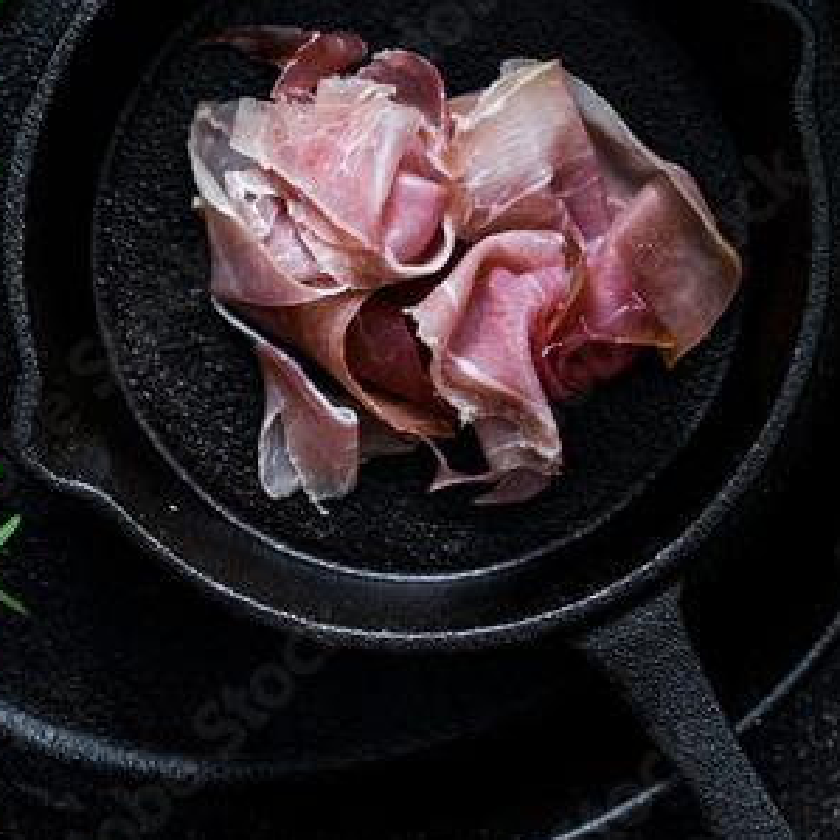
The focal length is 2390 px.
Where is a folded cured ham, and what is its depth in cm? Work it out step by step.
Location: (439, 257)
Opposite edges: (198, 206), (720, 313)
Size in the image = √((720 − 198)² + (313 − 206)²) = 533 px
True size ≈ 9.5 cm
Distance = focal length × true size / size in the image = 2390 × 9.5 / 533 = 42.6 cm
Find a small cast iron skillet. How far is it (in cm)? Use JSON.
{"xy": [622, 445], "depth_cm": 43.7}
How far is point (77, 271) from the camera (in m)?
0.437
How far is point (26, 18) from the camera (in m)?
0.435
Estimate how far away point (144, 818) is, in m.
0.450
